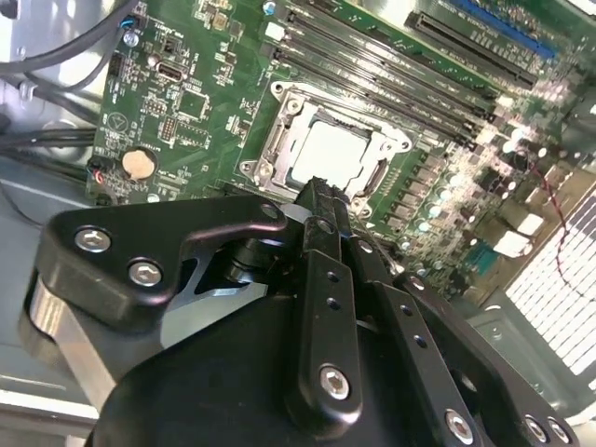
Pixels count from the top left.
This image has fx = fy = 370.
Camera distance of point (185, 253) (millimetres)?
It's about 84 mm away.
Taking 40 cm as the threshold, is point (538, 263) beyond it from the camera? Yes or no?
no
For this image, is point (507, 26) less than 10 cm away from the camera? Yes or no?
no
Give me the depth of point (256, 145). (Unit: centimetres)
Roughly 24.4 cm.
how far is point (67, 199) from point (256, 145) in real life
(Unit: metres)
Around 0.132 m, point to point.
